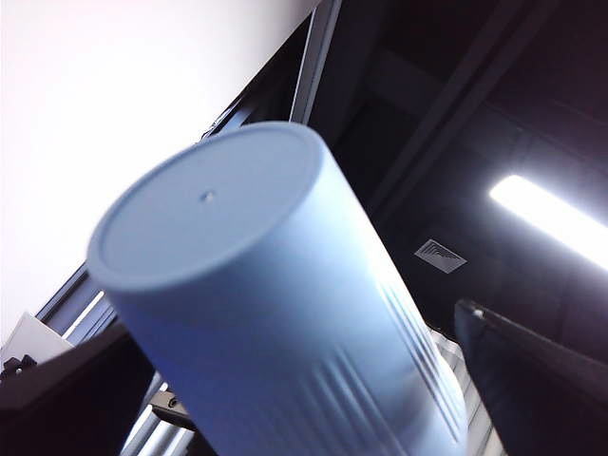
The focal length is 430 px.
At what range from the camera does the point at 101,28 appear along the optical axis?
0.922m

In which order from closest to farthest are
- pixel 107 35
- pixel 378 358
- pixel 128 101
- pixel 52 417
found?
pixel 52 417
pixel 378 358
pixel 107 35
pixel 128 101

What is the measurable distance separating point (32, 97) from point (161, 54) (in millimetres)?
406

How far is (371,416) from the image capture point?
99mm

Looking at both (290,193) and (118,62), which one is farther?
(118,62)

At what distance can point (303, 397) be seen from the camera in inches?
3.69

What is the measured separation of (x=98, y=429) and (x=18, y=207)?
38.12 inches

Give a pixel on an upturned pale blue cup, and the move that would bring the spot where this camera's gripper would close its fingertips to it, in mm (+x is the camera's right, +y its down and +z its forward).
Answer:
[257, 284], offset (-10, -16, -51)

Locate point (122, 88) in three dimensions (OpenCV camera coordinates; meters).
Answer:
(-0.456, -0.338, 1.047)

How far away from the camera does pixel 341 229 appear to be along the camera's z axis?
9.2 cm

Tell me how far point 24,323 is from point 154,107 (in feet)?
2.056

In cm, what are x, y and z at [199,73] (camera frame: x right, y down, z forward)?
(-34.5, -48.2, 134.6)

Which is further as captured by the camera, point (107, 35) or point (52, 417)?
point (107, 35)

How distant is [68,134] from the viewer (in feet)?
3.087

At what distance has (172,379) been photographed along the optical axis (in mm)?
96

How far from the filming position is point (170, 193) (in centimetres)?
10.0

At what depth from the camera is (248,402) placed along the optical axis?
9.4 cm

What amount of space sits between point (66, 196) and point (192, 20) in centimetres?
60.5
